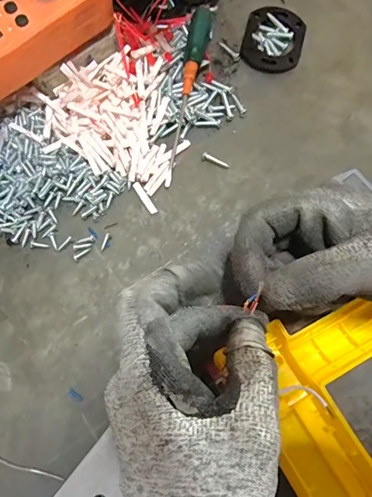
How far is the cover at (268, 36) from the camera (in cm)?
30.9
